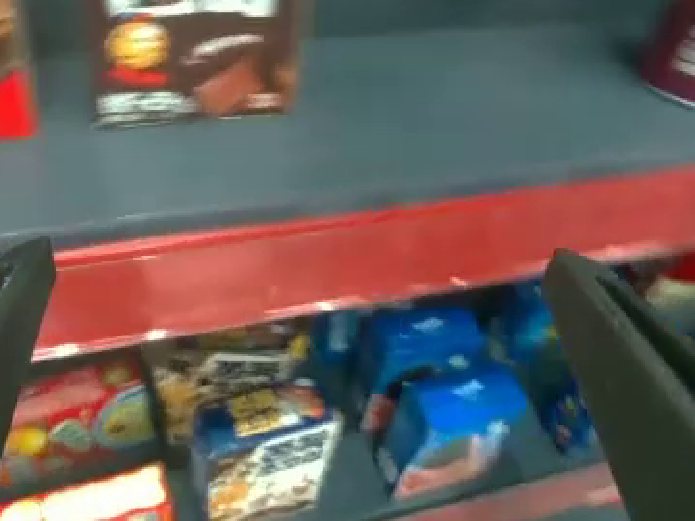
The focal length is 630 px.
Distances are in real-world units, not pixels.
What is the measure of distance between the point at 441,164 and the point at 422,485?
1.383ft

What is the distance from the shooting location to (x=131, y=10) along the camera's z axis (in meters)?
0.244

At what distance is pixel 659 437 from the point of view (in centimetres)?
9.9

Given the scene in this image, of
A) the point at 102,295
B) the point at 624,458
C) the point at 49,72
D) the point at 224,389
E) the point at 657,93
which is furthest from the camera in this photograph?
the point at 224,389

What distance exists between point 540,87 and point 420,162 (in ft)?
0.359

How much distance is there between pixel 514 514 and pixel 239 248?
0.542 m

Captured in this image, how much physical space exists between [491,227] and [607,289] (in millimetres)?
178

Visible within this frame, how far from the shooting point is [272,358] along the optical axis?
524 mm

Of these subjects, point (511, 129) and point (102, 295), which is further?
point (511, 129)

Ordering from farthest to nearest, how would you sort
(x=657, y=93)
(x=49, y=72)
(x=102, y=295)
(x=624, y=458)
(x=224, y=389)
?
(x=224, y=389), (x=657, y=93), (x=49, y=72), (x=102, y=295), (x=624, y=458)

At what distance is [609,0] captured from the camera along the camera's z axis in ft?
1.547

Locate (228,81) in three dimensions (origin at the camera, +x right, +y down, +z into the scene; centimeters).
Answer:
(-5.3, -7.8, 28.1)

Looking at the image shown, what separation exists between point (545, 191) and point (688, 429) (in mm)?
223

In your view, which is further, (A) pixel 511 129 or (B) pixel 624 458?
(A) pixel 511 129

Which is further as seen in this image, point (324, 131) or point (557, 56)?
point (557, 56)

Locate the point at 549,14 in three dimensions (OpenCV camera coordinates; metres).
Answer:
(0.123, -0.154, 0.440)

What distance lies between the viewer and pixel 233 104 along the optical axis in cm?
29.1

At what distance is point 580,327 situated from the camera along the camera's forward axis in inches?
4.86

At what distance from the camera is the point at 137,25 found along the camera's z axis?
24.9cm

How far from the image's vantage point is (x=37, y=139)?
0.856 ft

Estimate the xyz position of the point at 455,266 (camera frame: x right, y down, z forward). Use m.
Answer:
(0.046, 0.003, 0.296)

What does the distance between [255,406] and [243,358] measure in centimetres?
5.1

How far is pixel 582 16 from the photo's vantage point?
1.461 feet
